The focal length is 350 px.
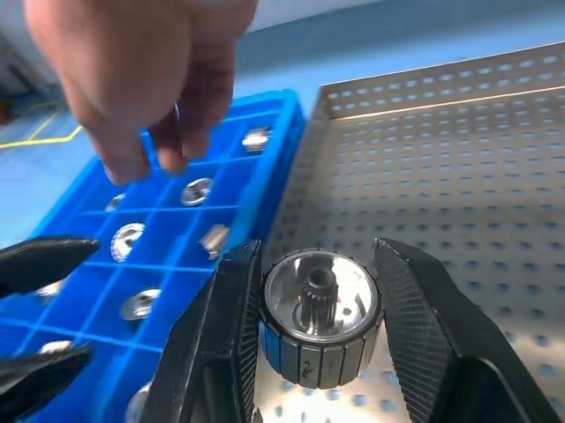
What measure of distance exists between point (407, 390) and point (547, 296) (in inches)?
7.36

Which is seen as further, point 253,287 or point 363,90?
point 363,90

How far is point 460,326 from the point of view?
0.061 metres

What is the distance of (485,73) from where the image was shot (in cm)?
30.7

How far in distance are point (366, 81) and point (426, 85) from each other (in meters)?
0.056

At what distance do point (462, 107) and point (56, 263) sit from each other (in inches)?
13.73

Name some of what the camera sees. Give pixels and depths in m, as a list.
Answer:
- metal roller (320, 325): 0.087 m

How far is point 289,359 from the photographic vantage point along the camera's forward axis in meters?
0.088

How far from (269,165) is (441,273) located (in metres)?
0.230

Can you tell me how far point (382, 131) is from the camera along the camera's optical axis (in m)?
0.346

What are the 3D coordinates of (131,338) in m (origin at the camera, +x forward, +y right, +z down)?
(0.272, -0.115, 0.101)

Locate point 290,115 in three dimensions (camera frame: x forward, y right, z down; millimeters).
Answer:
(333, 12, -91)

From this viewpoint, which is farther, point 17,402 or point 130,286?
point 130,286

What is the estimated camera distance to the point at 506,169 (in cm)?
27.3

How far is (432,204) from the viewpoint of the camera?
275 millimetres

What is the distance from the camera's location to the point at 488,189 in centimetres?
26.7

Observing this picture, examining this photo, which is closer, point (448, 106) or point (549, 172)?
point (549, 172)

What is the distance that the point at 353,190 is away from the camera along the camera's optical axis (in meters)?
0.312
